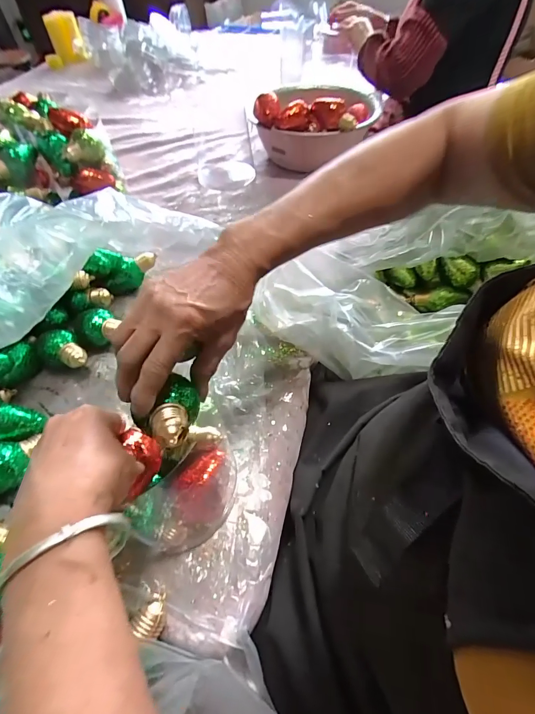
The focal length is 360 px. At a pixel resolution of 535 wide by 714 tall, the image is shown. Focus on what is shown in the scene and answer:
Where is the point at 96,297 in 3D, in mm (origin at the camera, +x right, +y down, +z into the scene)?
(-249, -87, 520)

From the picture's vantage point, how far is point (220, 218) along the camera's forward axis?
69.3cm

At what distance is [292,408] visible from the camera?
0.442m

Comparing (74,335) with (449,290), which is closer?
(74,335)

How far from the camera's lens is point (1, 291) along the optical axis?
349mm

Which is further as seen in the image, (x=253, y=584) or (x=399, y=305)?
(x=399, y=305)

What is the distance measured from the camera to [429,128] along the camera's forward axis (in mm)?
290

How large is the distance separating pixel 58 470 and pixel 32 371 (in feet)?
1.099

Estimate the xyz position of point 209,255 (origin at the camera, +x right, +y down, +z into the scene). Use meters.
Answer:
(-0.045, -0.079, 0.278)

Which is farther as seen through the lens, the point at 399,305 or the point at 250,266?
the point at 399,305

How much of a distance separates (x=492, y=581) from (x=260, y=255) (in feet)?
0.756

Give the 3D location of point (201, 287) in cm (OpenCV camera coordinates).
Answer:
(-4.7, -5.0, 25.6)

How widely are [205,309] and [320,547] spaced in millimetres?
211

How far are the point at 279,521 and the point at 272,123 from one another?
704mm

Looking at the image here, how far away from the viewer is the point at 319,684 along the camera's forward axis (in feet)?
0.814

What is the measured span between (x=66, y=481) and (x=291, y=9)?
2.635 metres

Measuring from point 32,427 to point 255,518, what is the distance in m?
0.278

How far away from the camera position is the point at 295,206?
0.280 metres

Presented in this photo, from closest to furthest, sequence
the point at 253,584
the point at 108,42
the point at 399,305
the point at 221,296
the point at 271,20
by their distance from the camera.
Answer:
the point at 221,296 < the point at 253,584 < the point at 399,305 < the point at 108,42 < the point at 271,20

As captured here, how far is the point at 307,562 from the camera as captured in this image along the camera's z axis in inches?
11.91

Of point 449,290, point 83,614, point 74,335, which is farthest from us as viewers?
point 449,290

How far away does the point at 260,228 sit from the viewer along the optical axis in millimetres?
275

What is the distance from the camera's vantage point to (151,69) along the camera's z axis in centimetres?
116.0
